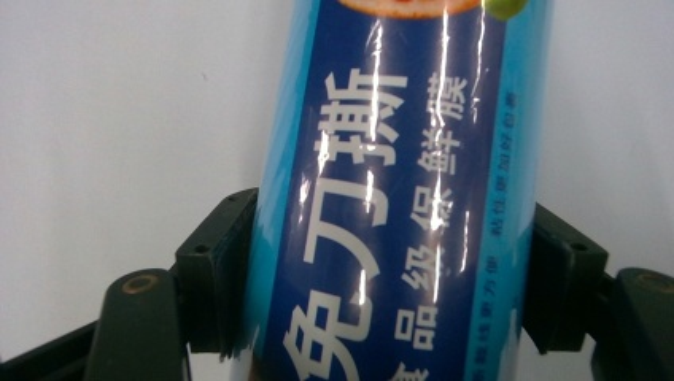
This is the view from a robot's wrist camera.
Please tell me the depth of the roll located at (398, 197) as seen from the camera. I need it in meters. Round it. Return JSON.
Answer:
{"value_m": 0.06}
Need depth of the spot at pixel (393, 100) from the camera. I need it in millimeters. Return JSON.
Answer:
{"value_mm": 59}
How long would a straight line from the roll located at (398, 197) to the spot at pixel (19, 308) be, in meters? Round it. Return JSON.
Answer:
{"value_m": 0.15}
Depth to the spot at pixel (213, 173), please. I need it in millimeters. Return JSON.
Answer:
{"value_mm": 118}
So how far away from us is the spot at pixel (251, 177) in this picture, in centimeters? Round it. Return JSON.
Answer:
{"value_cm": 12}
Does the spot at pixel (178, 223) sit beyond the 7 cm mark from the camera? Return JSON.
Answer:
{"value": true}
